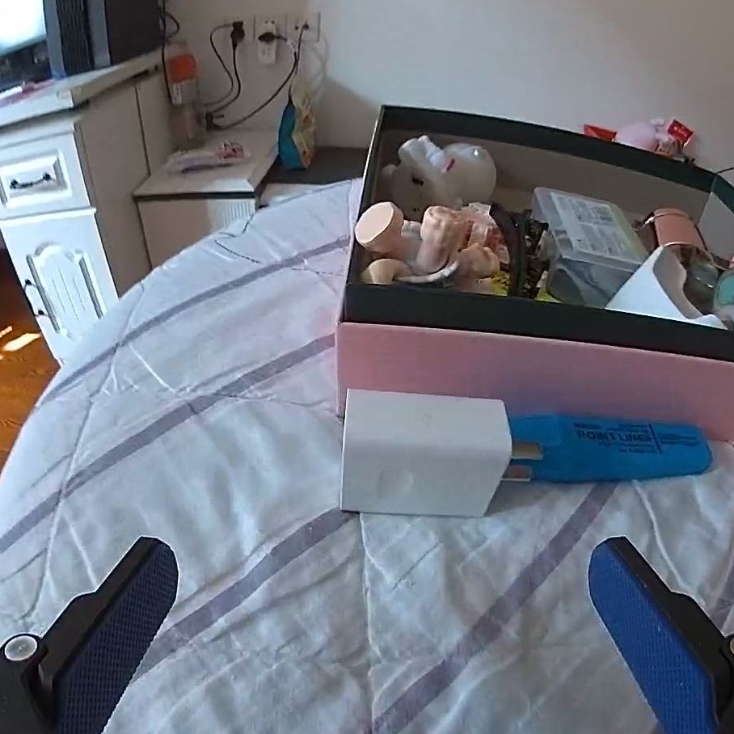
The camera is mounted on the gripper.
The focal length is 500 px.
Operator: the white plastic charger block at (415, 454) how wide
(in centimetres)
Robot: 4.8
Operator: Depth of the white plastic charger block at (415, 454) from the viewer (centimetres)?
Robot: 13.9
